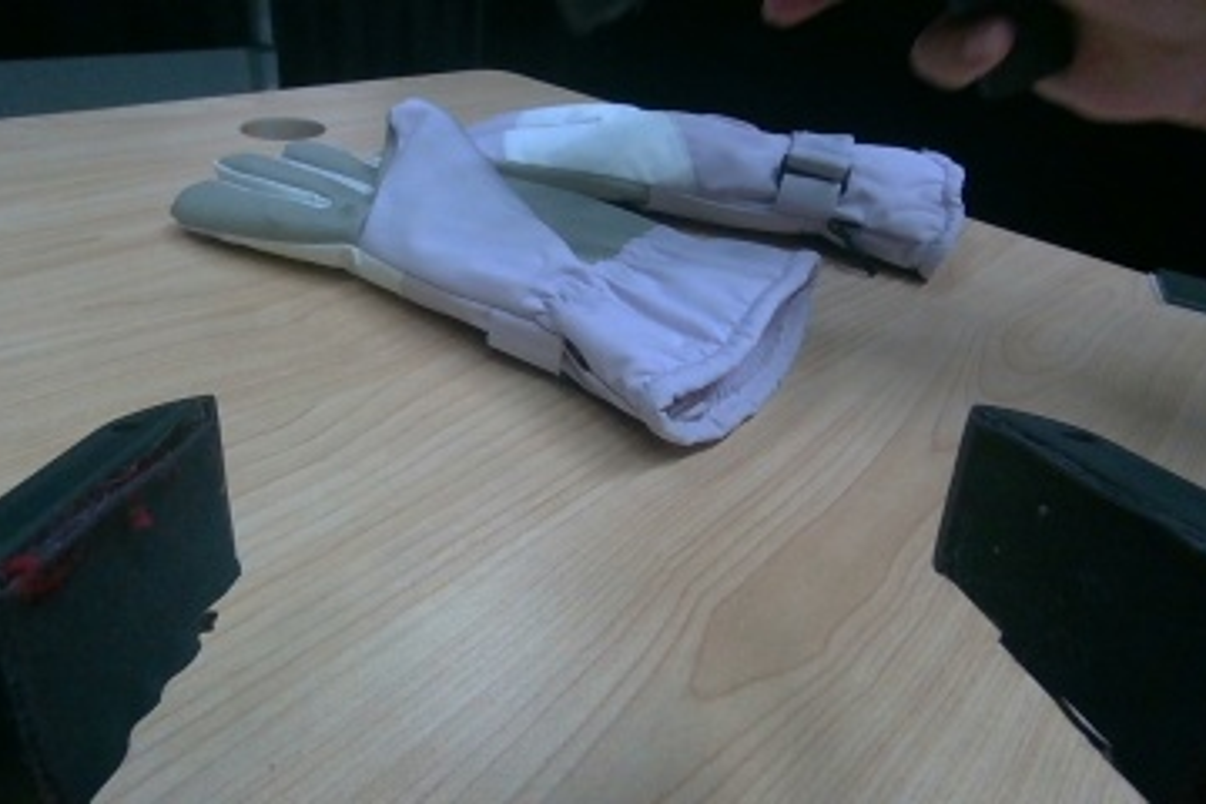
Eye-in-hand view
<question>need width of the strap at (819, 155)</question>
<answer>approximately 0.030 m</answer>
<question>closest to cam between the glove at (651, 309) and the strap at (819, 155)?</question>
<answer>the glove</answer>
